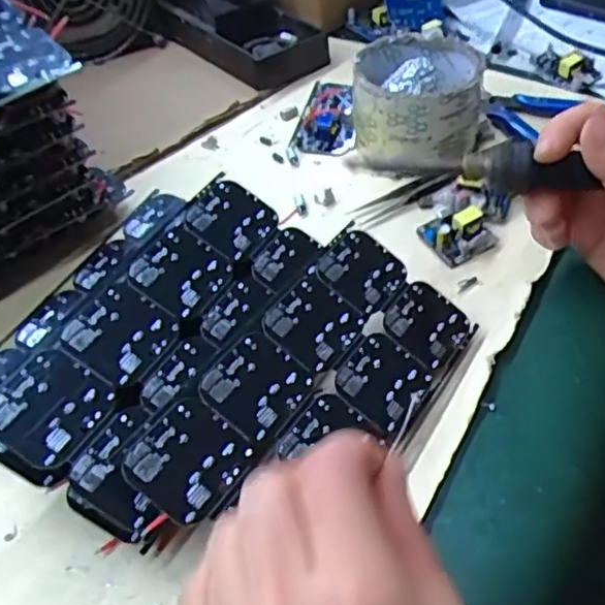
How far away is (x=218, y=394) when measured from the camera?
266 millimetres

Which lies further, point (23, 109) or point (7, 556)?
point (23, 109)

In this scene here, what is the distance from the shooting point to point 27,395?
26.1 cm

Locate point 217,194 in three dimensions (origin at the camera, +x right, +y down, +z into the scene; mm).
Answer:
(-42, -54, 331)

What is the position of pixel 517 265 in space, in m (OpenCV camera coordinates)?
(0.119, -0.020, 0.349)

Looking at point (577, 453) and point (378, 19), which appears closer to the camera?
point (577, 453)

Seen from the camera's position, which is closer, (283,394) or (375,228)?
(283,394)

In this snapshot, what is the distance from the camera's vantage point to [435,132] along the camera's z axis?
0.386m

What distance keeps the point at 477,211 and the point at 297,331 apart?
136 millimetres

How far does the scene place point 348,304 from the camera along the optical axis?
30.3 cm

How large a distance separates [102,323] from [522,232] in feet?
0.759

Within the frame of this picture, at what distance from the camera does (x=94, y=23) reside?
52.1 cm

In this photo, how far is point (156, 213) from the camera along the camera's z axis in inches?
14.93

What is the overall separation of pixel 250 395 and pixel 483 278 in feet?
0.491

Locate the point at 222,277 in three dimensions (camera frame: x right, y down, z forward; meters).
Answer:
(-0.037, -0.012, 0.311)

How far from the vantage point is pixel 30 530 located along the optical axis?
0.278 meters

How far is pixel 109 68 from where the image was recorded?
0.534 m

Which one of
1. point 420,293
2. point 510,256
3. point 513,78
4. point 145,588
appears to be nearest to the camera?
point 145,588

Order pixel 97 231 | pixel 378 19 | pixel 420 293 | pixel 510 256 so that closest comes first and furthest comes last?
pixel 420 293 < pixel 510 256 < pixel 97 231 < pixel 378 19

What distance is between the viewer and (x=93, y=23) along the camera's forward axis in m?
0.521

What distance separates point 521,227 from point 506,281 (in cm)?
4.6

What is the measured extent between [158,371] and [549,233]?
186mm

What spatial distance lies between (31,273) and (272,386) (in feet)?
0.599
